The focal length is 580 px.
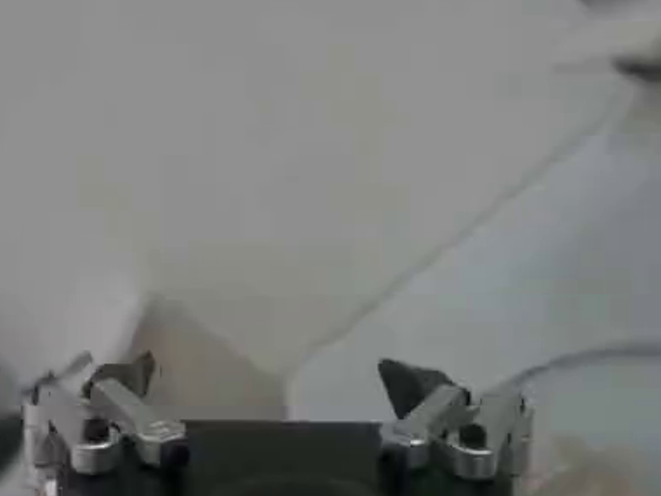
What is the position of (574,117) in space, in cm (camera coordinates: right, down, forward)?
(26.6, -14.5, 67.6)

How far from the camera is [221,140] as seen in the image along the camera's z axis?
0.655 metres

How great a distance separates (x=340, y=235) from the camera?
69.3cm

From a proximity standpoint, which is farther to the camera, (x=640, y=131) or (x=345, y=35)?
(x=345, y=35)

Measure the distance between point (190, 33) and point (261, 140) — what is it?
143mm

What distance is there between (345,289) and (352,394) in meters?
0.153

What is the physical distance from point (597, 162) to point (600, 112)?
3.59 inches

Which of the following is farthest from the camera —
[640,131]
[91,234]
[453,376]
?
[91,234]

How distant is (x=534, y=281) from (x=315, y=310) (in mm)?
270

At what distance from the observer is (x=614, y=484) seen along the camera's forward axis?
0.307 meters

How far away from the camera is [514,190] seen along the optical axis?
690 millimetres

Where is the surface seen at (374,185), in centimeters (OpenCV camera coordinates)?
(4.9, -7.3, 68.0)

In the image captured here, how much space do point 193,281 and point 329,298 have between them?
0.168 meters

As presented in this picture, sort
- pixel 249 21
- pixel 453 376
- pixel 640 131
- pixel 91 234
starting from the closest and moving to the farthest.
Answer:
pixel 640 131 → pixel 453 376 → pixel 249 21 → pixel 91 234

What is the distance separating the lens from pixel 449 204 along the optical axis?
691mm

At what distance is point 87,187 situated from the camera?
65.8 cm

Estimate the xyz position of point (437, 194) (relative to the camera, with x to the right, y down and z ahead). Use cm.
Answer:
(12.0, -6.3, 68.8)

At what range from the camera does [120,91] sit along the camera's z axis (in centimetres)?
63.1

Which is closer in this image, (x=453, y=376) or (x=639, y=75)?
(x=639, y=75)

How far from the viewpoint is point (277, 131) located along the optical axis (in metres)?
0.656

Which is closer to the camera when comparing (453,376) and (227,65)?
(453,376)

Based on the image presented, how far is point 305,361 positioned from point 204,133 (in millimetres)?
302

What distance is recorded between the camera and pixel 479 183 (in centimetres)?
68.7
